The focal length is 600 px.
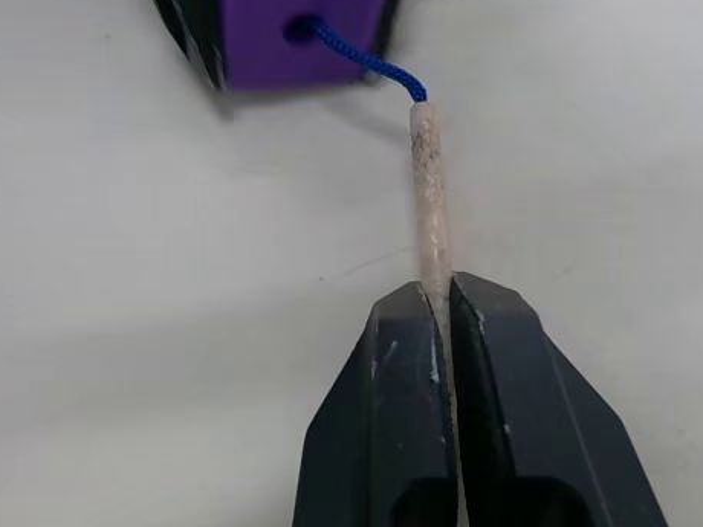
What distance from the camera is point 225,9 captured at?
106 millimetres

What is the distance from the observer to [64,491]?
0.09 metres

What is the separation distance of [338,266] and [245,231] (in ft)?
0.06

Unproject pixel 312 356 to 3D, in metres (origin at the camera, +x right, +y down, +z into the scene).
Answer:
(-0.006, 0.016, 0.102)

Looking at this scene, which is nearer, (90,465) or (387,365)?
(387,365)

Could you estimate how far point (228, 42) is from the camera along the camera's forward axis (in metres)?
0.11

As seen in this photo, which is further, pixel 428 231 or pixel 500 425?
pixel 428 231

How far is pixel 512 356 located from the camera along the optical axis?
0.07 meters

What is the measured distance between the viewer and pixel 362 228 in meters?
0.11

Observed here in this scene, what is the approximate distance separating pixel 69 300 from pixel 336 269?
0.05 meters

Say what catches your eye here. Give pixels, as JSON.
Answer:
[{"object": "lace", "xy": [367, 55]}]

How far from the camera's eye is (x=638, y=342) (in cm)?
10.6

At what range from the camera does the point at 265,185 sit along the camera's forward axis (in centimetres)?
11.7

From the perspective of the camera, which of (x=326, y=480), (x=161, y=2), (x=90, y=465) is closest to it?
(x=326, y=480)

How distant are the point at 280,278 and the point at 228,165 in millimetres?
27

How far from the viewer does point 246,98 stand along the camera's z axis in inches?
4.98

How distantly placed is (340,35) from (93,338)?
0.07 m

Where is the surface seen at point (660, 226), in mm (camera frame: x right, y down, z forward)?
(63, -7, 118)
